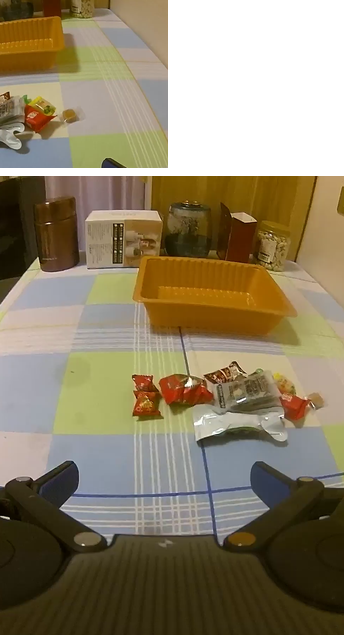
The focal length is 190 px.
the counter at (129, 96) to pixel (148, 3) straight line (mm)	328
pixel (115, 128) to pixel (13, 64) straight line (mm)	264
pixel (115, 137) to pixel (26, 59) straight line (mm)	250
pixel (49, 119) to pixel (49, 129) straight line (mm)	22
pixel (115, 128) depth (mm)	319
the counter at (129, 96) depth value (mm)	386
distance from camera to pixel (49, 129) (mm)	307
